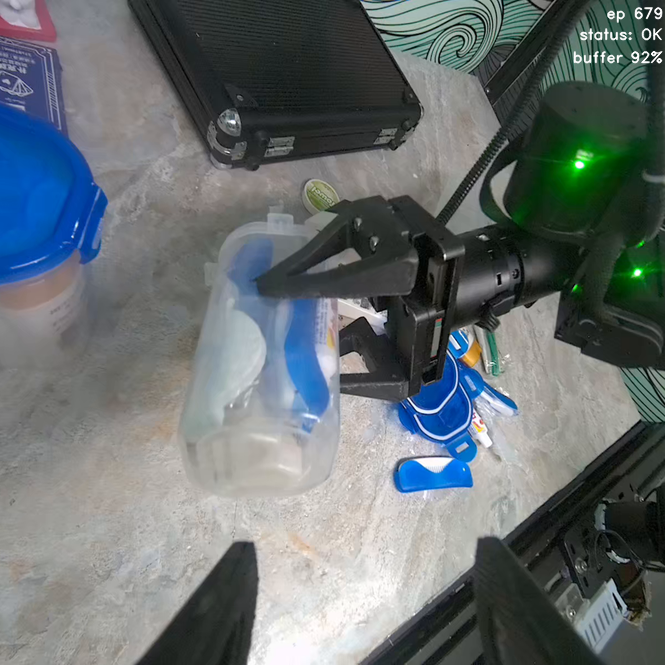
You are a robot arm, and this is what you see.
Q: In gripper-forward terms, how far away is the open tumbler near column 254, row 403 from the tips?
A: approximately 66 mm
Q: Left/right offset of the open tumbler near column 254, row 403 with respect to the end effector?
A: left 46 mm
